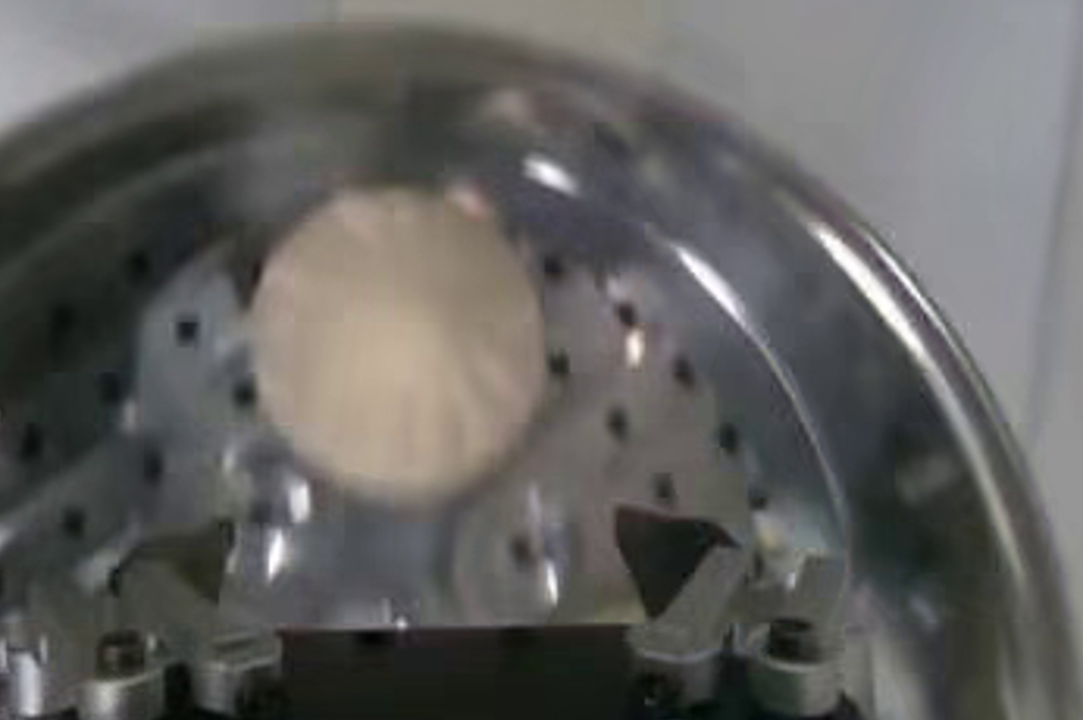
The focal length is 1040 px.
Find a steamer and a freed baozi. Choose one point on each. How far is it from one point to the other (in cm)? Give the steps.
Steamer: at (896, 505), depth ≈ 24.5 cm
Freed baozi: at (395, 352), depth ≈ 23.6 cm
Gap in the image plane ≈ 12.5 cm
Depth gap = 24.5 − 23.6 = 0.9 cm
Straight-line distance = √(gap in the image plane² + depth gap²) = √(12.5² + 0.9²) = 12.5 cm
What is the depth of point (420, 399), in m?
0.239
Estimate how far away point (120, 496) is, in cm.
26.9
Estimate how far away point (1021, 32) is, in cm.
48.7
